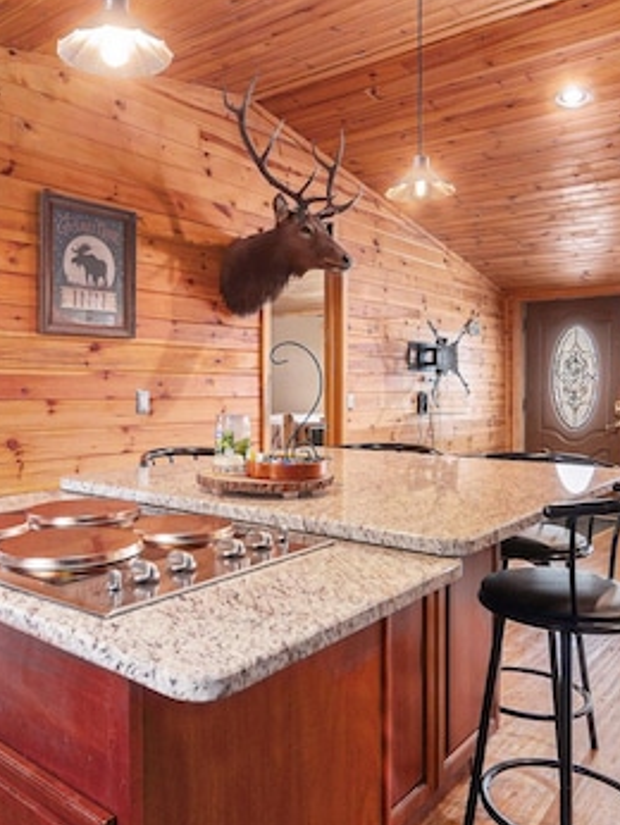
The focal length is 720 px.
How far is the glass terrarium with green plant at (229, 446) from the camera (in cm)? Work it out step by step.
Edges: (234, 413), (230, 473)
Real span ≈ 17.0 cm
Span in pixels = √((234 − 230)² + (473 − 413)²) = 60 px
Depth = focal length × real span / span in pixels = 720 × 17.0 / 60 = 204.0 cm
